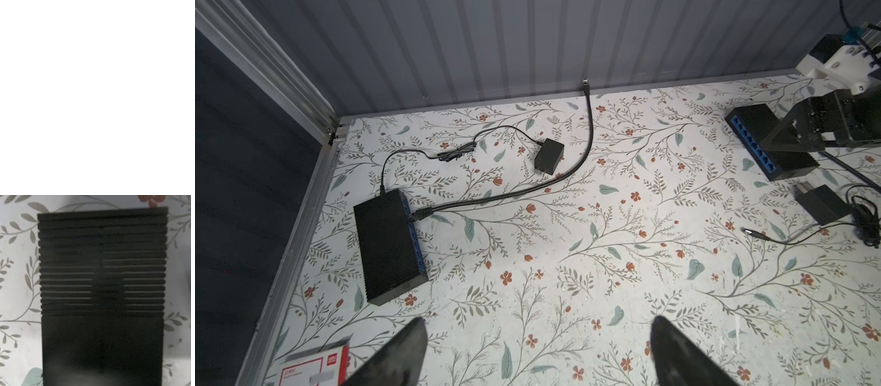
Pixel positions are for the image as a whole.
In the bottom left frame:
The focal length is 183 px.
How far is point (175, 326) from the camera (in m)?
0.118
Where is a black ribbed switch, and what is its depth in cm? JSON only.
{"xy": [102, 317], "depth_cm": 9.8}
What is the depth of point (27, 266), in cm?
12.5
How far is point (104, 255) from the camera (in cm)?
9.5
